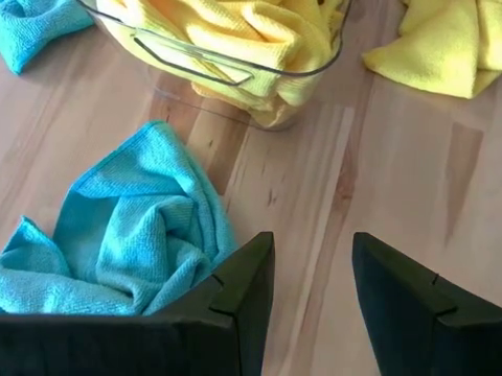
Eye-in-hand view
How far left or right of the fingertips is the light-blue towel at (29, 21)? 0.22 m to the left
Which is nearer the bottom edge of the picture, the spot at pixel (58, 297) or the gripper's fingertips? the spot at pixel (58, 297)
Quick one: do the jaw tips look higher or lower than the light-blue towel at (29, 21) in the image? lower
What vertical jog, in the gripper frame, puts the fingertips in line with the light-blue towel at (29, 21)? 0.09 m up
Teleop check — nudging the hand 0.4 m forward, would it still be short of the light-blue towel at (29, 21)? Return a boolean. false
